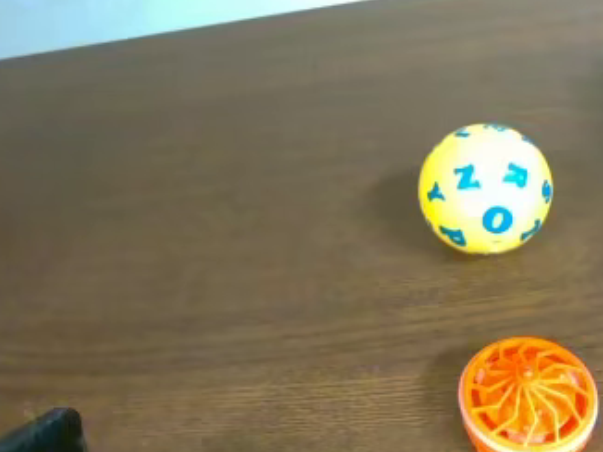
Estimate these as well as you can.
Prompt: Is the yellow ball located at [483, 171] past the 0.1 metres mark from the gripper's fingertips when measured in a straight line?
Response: yes

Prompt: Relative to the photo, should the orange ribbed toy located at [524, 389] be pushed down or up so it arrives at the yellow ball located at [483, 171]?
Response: up

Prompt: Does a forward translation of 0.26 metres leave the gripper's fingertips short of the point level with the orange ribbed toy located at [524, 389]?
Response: no

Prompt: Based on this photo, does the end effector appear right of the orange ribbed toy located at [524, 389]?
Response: no

